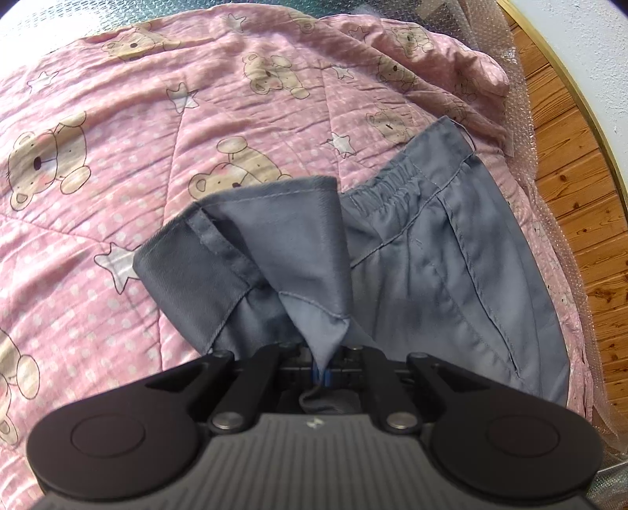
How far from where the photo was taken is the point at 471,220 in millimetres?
233

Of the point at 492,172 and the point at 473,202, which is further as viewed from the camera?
the point at 492,172

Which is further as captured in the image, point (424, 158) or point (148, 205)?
point (424, 158)

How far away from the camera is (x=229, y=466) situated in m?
0.044

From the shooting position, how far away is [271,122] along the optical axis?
192mm

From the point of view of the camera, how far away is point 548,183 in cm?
43.4

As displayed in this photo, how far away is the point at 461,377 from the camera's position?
3.10 inches

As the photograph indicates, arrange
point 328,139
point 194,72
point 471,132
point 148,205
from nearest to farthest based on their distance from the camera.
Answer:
1. point 148,205
2. point 194,72
3. point 328,139
4. point 471,132

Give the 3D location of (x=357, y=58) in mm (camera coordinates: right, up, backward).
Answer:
(45, 238, -269)

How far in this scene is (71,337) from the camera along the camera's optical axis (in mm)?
97

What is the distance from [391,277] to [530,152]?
1.470 ft

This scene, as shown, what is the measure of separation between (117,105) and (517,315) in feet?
1.161

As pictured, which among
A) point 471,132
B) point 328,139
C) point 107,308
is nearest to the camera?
point 107,308

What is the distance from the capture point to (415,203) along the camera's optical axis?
0.725 feet

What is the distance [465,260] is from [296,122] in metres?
0.176

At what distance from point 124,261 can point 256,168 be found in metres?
0.097

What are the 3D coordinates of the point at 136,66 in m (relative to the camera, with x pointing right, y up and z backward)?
(-0.129, 0.144, -0.142)

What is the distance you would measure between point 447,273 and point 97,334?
0.772 ft

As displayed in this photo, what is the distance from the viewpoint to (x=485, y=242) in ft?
0.770

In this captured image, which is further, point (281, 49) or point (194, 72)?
point (281, 49)

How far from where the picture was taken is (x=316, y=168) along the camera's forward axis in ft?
0.655

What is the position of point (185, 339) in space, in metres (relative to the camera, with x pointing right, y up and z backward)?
(-0.062, -0.033, -0.126)

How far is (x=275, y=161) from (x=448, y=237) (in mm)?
148
